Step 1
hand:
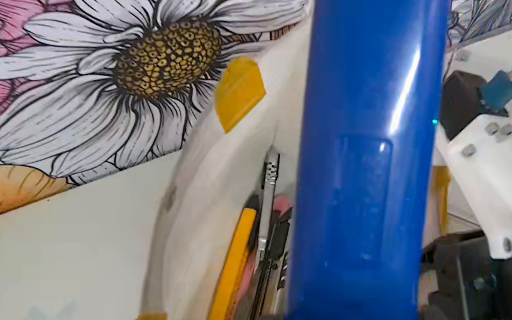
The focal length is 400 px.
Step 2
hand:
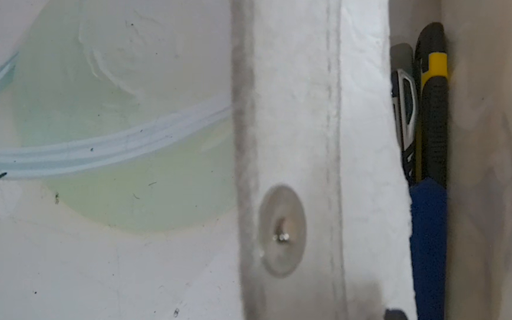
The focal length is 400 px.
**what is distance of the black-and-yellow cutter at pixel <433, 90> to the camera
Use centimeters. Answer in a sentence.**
The camera sees the black-and-yellow cutter at pixel <433, 90> at a depth of 22.4 cm.

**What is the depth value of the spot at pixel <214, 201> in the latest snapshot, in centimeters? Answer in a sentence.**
The spot at pixel <214, 201> in the latest snapshot has a depth from the camera of 27.6 cm.

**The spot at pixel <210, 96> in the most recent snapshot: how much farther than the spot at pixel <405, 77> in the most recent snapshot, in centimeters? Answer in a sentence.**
The spot at pixel <210, 96> in the most recent snapshot sits deeper in the scene than the spot at pixel <405, 77> in the most recent snapshot, by 4.6 cm.

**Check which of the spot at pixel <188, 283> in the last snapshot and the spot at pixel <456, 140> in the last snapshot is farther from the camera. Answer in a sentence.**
Between the spot at pixel <188, 283> in the last snapshot and the spot at pixel <456, 140> in the last snapshot, the object deeper in the scene is the spot at pixel <188, 283> in the last snapshot.

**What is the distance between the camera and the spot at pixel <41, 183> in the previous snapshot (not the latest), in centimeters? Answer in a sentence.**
Relative to the camera, the spot at pixel <41, 183> in the previous snapshot (not the latest) sits at a depth of 48.8 cm.

